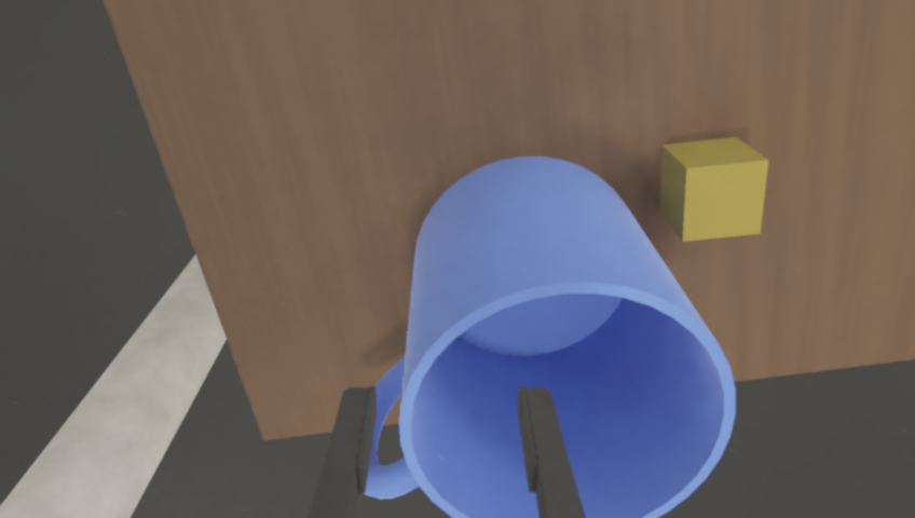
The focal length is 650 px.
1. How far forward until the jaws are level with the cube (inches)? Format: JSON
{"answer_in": 4.2}
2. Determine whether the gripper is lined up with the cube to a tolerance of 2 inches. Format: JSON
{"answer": false}
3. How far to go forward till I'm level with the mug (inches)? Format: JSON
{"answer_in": 4.9}
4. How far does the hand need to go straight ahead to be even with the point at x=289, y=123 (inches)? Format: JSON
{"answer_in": 5.2}
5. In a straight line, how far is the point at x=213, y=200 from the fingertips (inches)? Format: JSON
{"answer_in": 6.2}
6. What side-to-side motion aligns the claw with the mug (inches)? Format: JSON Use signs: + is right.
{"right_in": 2.1}
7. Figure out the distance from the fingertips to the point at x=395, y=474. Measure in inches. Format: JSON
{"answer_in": 3.4}
